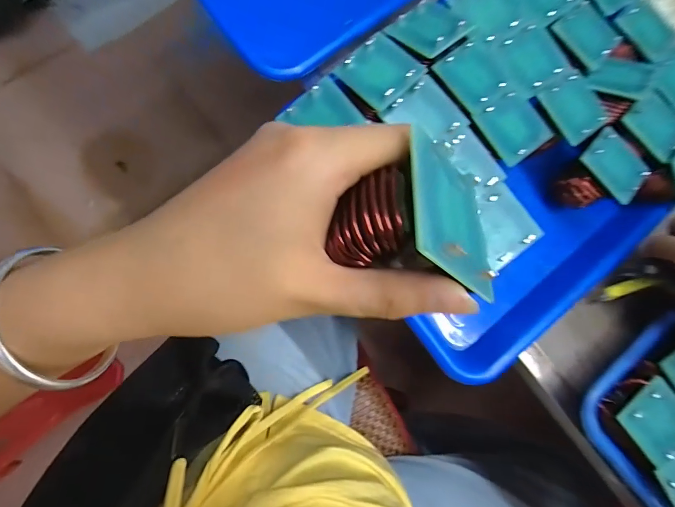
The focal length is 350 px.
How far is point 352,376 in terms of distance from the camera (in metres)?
0.494

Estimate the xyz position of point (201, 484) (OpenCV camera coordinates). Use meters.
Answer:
(-0.108, 0.181, 0.265)

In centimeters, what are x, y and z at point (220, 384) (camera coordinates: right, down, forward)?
(-10.6, 11.7, 30.4)

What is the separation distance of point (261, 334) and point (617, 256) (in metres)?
0.348

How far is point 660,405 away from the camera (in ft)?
0.837

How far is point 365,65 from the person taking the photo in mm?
248

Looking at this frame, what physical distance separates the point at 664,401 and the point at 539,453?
0.372 m

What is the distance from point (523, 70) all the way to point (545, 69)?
18mm

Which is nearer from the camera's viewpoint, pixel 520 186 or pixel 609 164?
pixel 609 164

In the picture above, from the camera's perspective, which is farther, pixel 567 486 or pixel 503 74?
pixel 567 486

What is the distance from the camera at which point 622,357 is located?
0.951 feet

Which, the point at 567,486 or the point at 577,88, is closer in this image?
the point at 577,88

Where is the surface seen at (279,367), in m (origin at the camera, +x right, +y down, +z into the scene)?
(-0.070, 0.134, 0.406)

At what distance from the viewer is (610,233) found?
0.308 metres

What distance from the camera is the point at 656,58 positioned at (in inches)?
11.57

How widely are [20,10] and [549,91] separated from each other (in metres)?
1.309

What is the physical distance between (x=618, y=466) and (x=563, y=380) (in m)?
0.066

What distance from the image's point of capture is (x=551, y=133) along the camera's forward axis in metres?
0.268

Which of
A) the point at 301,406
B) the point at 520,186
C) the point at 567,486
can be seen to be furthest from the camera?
the point at 567,486

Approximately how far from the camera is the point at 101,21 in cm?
101.0

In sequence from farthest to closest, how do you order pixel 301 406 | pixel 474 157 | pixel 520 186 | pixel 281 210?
1. pixel 301 406
2. pixel 520 186
3. pixel 474 157
4. pixel 281 210

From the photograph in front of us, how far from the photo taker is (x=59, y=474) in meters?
0.281

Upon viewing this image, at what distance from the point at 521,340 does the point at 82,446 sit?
38.3 cm
